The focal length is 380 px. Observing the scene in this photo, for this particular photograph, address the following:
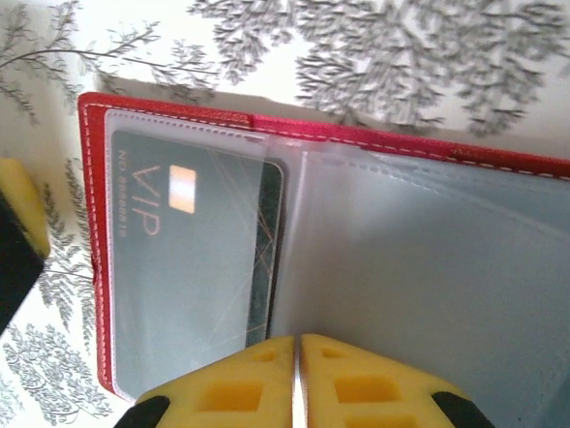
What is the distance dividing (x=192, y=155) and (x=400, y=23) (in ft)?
0.20

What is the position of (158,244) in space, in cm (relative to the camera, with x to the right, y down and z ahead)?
(-3.9, 0.9, 11.6)

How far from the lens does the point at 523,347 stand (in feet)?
0.24

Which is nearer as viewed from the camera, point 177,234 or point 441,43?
point 441,43

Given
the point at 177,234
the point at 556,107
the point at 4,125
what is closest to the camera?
the point at 556,107

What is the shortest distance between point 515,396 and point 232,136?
86mm

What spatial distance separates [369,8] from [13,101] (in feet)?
0.43

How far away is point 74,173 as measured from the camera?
12.9 centimetres

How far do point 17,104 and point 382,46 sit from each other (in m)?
0.13

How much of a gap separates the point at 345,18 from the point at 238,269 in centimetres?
6.7

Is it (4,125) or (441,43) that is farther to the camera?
(4,125)

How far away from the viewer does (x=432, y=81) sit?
71mm

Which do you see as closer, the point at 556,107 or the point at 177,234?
the point at 556,107

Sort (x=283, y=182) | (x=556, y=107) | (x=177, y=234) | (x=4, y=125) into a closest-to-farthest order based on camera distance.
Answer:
(x=556, y=107) → (x=283, y=182) → (x=177, y=234) → (x=4, y=125)

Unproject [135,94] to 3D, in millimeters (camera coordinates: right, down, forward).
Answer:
(-42, -34, 107)

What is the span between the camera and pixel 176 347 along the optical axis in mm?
124

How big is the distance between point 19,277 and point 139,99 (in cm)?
6.2

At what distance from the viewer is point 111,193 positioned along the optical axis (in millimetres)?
120

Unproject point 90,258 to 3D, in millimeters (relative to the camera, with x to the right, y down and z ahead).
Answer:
(-69, 16, 135)

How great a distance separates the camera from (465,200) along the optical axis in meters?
0.07

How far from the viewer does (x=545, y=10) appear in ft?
0.20

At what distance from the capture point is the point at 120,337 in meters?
0.14

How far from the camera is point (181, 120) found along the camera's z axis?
100mm
